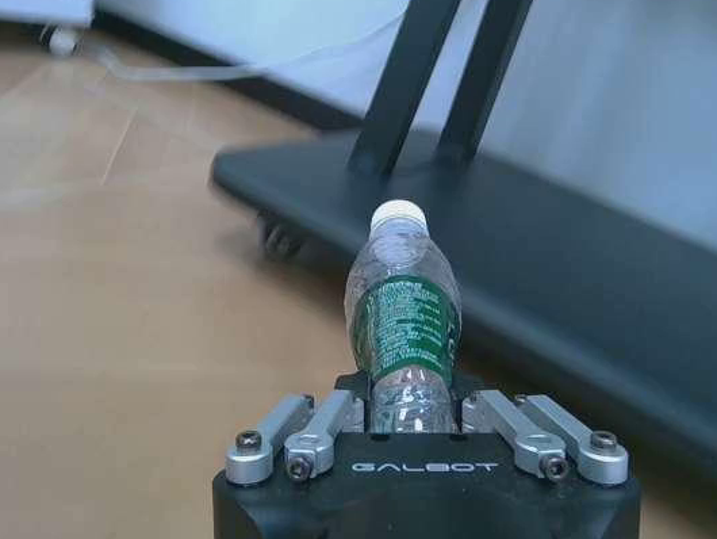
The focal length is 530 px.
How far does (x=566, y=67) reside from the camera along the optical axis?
680 millimetres

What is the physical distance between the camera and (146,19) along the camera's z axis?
103.8cm

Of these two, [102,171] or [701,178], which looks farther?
[701,178]

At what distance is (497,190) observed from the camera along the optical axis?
1.887ft

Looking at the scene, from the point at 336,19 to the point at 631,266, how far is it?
23.58 inches

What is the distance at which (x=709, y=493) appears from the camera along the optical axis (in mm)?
366

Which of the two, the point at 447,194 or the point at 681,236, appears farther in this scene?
the point at 681,236

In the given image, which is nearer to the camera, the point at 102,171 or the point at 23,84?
the point at 102,171

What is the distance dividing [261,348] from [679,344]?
29.8 centimetres

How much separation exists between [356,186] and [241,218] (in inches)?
5.86

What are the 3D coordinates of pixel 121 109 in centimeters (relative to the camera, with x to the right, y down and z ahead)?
(-33.2, -22.5, 75.0)

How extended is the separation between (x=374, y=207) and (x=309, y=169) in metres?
0.077

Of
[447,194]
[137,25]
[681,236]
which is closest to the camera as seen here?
[447,194]

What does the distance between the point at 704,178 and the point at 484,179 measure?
285 mm

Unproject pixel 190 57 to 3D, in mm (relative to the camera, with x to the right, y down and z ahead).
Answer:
(-315, -398, 1000)

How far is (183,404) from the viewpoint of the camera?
1.054 feet

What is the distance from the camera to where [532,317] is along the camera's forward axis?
0.345m

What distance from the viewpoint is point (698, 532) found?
33.0cm

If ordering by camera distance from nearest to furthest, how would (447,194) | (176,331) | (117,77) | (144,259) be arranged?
1. (176,331)
2. (144,259)
3. (447,194)
4. (117,77)

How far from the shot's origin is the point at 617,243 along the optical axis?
20.82 inches

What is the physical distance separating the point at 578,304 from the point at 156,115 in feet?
2.107

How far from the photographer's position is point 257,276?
0.465 meters

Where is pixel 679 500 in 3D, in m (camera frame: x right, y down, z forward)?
(0.220, 0.159, 0.352)
